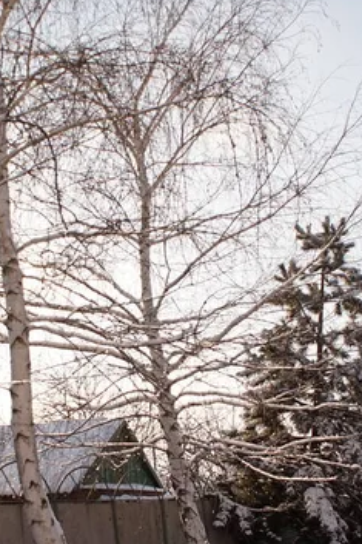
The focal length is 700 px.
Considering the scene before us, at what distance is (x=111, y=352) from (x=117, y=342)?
18.0 inches

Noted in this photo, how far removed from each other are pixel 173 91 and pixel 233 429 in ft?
22.7

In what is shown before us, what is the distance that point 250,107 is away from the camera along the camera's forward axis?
6532 mm

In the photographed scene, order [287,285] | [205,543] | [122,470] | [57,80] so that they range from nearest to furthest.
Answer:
[57,80]
[287,285]
[205,543]
[122,470]

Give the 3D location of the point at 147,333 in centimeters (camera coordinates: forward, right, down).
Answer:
(701, -34, 62)

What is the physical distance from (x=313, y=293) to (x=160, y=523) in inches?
173

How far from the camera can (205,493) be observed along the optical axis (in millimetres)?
11412

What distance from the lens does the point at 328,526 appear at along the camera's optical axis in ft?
33.3

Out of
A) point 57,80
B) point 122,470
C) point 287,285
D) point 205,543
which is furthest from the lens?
point 122,470

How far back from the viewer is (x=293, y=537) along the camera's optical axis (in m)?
13.5

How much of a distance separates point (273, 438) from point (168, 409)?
223 centimetres

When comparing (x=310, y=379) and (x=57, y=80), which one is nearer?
(x=57, y=80)

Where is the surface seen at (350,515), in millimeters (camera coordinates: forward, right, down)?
(10927, 2662, 3821)

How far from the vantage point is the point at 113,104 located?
5.58m

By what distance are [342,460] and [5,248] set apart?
601cm

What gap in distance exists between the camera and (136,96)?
19.9 feet

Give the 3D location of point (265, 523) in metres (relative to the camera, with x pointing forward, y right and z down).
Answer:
(11.58, 1.42, 4.20)

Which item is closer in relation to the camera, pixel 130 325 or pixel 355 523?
pixel 130 325

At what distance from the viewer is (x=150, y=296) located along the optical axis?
8.63 meters

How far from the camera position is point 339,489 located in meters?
10.7

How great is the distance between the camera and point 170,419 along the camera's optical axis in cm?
864

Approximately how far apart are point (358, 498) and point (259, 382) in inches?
89.0

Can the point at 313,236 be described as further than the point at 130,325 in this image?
Yes
